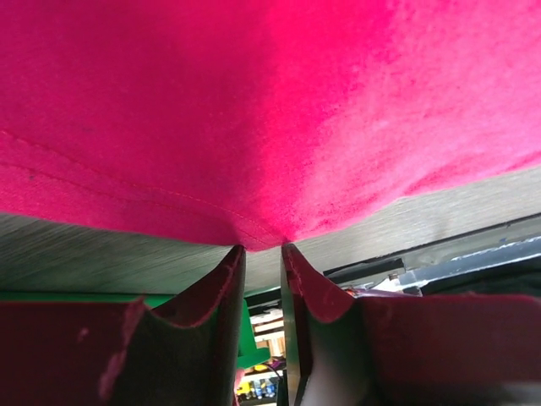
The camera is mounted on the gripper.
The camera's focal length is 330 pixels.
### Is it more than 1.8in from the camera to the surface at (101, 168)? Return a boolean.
true

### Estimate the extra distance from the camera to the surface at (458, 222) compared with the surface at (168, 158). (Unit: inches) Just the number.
5.6

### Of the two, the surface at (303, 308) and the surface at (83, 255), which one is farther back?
surface at (83, 255)

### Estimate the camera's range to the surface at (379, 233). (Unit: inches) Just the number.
7.6

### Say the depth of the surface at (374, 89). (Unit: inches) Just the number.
2.4

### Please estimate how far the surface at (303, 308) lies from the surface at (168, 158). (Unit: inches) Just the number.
1.7

